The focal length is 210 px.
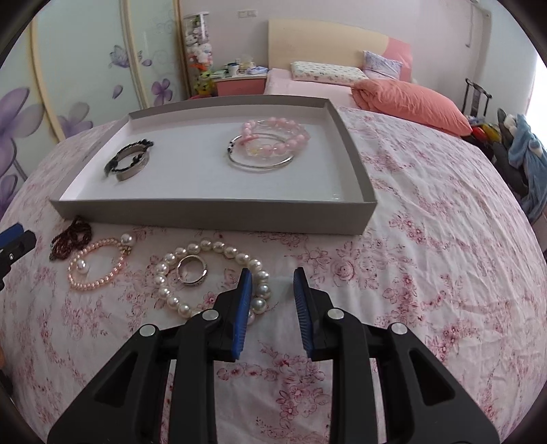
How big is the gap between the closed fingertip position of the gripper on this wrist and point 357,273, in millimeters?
55

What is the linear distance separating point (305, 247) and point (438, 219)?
139mm

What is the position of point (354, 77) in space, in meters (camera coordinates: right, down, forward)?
(0.661, -1.175, 1.321)

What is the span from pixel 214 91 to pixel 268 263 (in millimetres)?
2096

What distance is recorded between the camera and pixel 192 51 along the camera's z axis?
1.373 metres

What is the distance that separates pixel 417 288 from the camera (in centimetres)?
11.8

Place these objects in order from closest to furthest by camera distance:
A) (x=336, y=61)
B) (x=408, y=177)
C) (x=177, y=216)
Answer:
(x=177, y=216) < (x=408, y=177) < (x=336, y=61)

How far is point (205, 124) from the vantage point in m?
0.260

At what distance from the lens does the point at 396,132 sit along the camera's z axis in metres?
0.268

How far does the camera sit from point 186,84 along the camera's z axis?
1745 mm

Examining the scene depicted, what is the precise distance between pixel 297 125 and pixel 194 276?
0.200m

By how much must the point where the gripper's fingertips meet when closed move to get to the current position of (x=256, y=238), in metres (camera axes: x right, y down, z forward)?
(-0.013, -0.025, 0.018)

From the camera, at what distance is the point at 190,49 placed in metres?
1.358

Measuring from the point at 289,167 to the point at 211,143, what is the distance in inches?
4.01

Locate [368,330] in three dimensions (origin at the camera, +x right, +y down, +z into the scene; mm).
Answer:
(35, 40, 64)

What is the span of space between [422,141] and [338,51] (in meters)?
1.946

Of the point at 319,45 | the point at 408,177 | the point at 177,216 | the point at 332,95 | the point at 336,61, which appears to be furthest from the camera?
the point at 336,61

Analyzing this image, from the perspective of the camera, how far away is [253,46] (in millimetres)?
1512

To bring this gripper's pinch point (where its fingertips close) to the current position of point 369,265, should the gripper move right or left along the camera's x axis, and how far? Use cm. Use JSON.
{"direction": "right", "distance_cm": 6.5}

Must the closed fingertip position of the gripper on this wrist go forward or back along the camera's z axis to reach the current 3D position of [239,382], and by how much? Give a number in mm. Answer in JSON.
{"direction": "back", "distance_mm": 41}

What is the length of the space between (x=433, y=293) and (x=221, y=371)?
0.491ft

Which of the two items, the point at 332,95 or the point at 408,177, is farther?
the point at 332,95

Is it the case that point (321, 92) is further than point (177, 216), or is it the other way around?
point (321, 92)

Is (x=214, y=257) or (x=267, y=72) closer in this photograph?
(x=214, y=257)

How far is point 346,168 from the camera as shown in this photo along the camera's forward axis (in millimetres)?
180

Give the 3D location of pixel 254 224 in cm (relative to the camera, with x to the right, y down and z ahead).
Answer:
(-1.2, 0.2, 14.1)

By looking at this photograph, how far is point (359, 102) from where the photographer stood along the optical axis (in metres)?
1.084
